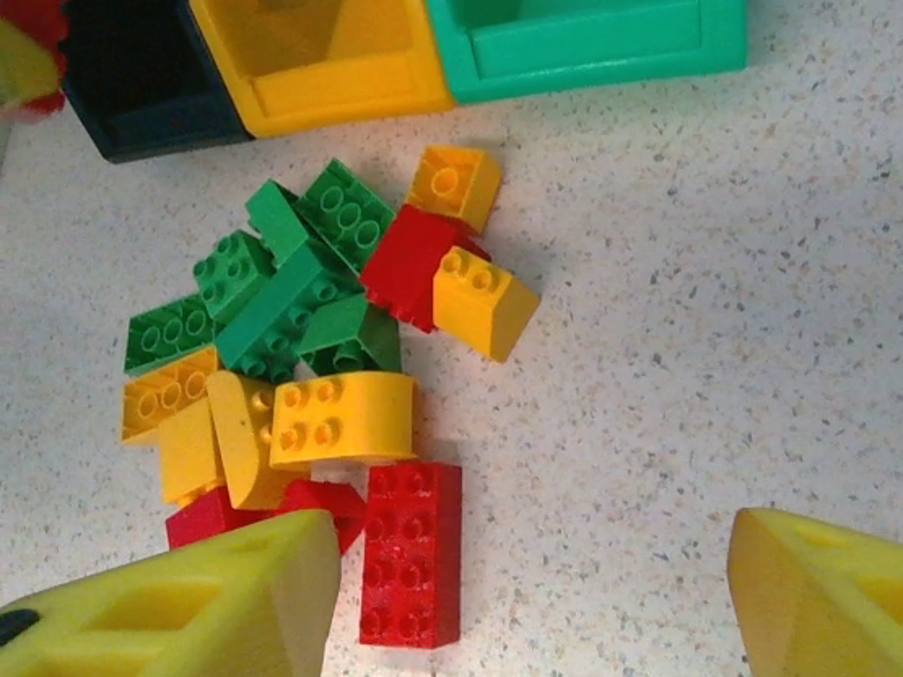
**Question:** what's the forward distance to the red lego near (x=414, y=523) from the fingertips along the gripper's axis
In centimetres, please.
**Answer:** 10.5

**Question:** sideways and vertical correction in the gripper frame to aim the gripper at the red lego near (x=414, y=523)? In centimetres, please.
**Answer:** left by 4.2 / down by 10.2

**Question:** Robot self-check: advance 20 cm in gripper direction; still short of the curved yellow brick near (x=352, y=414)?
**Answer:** nope

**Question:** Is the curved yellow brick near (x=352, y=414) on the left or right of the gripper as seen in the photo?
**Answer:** left

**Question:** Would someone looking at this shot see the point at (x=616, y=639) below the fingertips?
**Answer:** yep

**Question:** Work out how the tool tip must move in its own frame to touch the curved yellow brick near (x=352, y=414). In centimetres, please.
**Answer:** left by 6.5 / down by 6.8 / forward by 12.6

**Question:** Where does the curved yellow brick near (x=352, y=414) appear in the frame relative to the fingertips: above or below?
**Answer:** above

